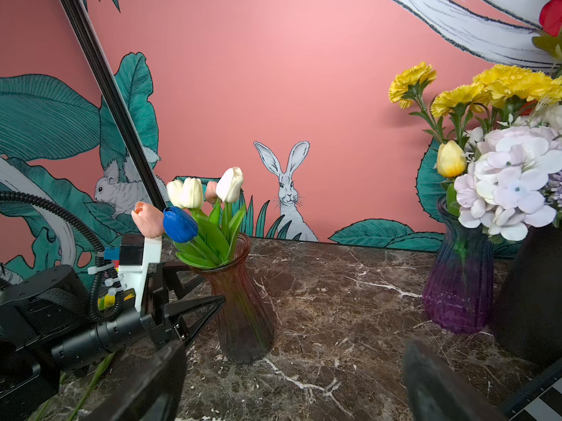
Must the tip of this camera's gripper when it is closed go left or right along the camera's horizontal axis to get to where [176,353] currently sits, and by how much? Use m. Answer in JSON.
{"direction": "left", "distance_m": 0.043}

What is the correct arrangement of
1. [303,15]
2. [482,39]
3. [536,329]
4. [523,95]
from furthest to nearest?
1. [303,15]
2. [482,39]
3. [536,329]
4. [523,95]

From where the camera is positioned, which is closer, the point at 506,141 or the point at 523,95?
the point at 506,141

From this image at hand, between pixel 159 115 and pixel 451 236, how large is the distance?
2.748ft

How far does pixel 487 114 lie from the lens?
34.8 cm

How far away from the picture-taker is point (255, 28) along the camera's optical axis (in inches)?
22.29

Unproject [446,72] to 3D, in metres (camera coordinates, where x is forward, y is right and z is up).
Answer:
(0.466, 0.336, 0.261)

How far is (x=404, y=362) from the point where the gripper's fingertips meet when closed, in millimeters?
44

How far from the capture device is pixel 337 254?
652 millimetres

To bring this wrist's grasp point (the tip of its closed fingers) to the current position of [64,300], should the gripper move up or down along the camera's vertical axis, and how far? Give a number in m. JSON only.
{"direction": "down", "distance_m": 0.042}

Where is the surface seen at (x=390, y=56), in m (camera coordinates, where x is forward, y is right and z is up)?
(0.493, 0.232, 0.302)

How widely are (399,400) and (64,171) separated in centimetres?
92.8

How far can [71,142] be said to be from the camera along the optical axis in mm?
700

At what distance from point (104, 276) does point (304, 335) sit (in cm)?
34.8

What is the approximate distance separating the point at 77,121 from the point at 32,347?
26.00 inches

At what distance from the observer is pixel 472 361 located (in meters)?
0.364

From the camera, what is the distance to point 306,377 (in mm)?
395

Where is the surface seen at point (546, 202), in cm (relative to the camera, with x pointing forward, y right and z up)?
(23.5, 28.0, 0.8)

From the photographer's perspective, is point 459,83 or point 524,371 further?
point 459,83

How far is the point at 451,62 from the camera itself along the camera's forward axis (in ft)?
1.500

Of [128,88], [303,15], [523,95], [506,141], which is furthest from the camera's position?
[128,88]

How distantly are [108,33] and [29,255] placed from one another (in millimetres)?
601

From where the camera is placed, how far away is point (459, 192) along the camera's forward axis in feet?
0.809

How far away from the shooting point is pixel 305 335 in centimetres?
46.3

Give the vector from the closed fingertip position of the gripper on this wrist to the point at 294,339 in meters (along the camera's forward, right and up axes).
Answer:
(0.366, 0.023, -0.186)

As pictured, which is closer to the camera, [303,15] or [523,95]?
[523,95]

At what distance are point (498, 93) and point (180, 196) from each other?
428 mm
